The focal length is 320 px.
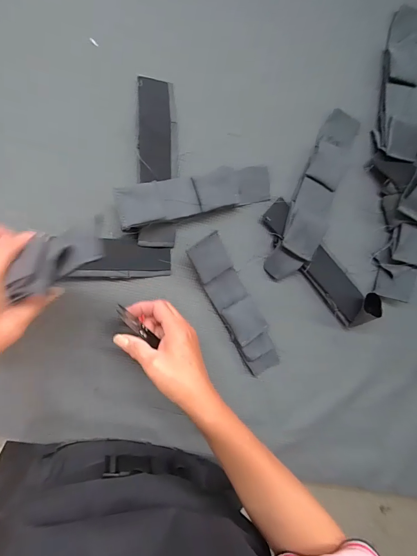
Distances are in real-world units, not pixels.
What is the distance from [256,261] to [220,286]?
6.3cm

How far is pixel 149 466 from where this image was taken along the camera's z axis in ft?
1.112

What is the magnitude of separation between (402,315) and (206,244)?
0.312 meters

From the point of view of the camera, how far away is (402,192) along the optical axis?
441mm

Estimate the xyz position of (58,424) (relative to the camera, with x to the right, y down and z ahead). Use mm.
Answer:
(-187, 182, 381)

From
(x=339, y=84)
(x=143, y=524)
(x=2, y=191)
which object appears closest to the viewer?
(x=143, y=524)

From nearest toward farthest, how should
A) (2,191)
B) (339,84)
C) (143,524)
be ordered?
(143,524)
(2,191)
(339,84)

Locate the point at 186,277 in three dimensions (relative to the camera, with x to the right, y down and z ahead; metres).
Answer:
(-0.029, -0.001, 0.410)

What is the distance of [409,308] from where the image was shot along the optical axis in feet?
1.567

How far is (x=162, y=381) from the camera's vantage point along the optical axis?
0.301 meters

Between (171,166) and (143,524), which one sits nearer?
(143,524)

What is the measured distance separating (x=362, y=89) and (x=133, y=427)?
0.548 metres

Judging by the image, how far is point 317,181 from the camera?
42.3 centimetres

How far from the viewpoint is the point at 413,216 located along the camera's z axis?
0.436 m

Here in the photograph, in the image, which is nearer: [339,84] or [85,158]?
[85,158]

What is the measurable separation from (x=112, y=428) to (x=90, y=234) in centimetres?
24.9

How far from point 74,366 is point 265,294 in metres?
0.279

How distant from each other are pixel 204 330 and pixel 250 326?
0.204ft

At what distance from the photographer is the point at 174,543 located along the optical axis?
0.196m

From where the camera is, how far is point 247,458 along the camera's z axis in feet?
0.994

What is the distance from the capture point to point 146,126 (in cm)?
38.2

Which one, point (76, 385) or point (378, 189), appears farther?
point (378, 189)

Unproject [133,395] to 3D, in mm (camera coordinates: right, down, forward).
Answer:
(-98, 154, 408)
